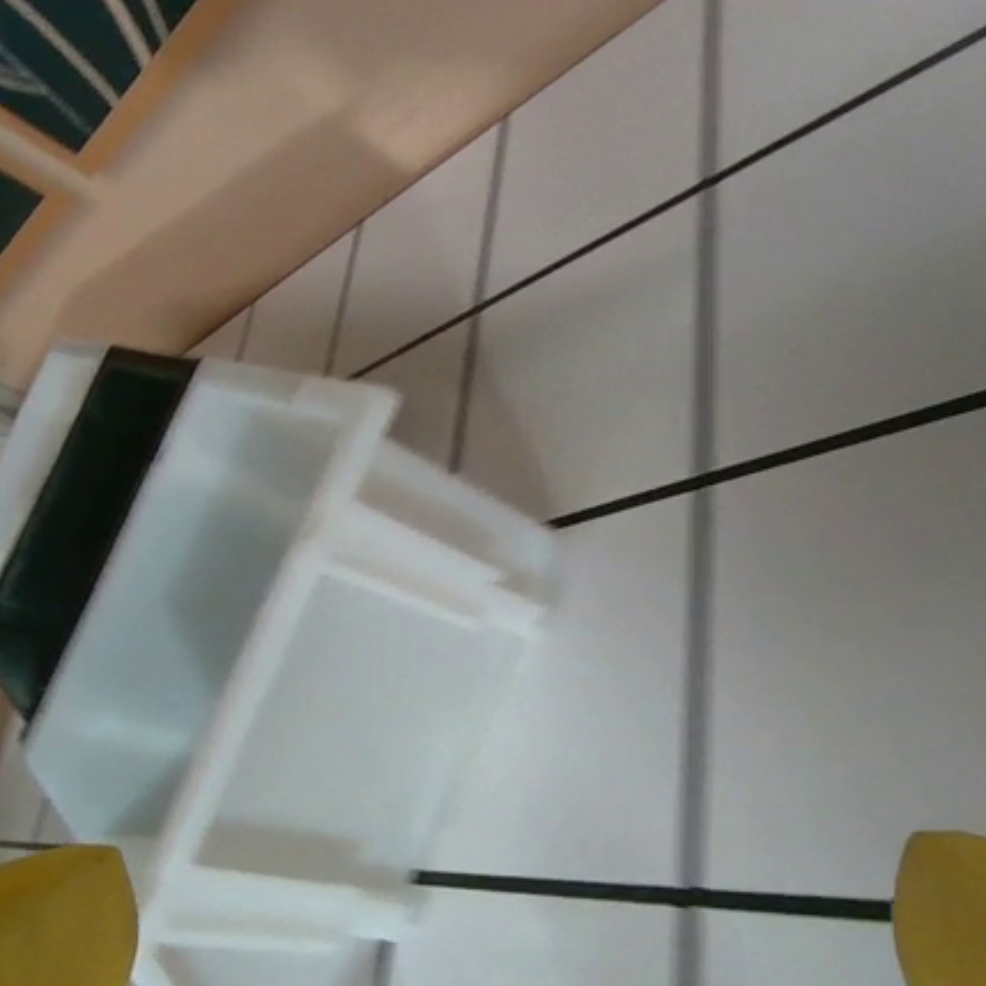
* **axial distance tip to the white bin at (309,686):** 0.11 m
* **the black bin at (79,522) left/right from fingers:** Left 0.18 m
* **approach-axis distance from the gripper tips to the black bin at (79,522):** 0.29 m
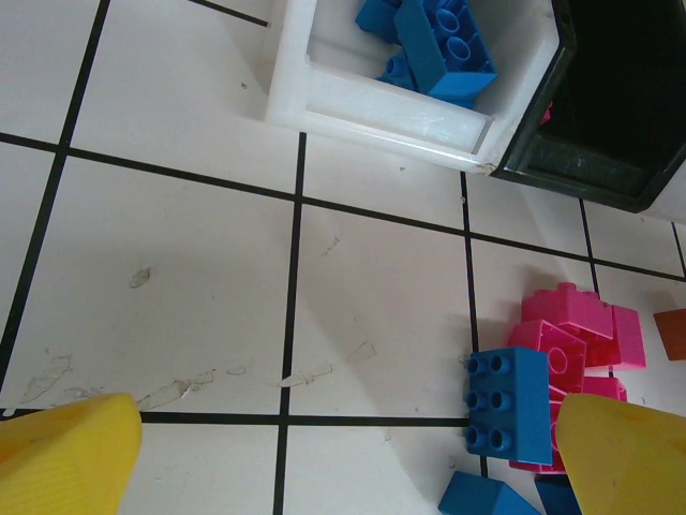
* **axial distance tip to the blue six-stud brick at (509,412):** 0.07 m
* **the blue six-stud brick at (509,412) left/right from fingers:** Right 0.07 m
